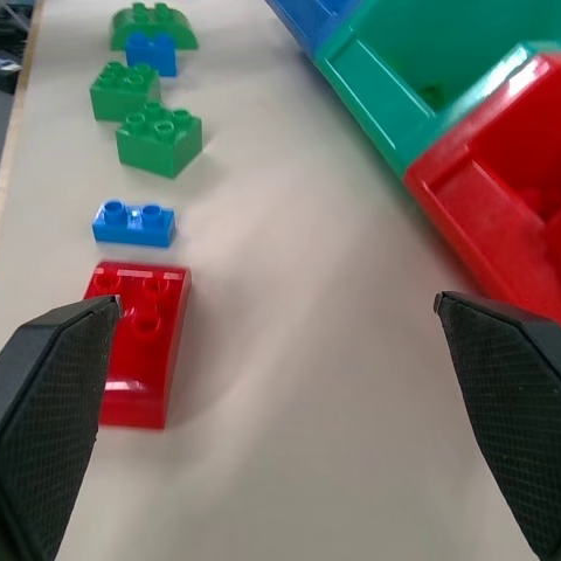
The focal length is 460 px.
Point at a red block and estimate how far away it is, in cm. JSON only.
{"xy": [137, 339], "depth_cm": 14.6}
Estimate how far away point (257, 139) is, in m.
0.261
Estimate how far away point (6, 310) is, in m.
0.172
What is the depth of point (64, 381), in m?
0.073
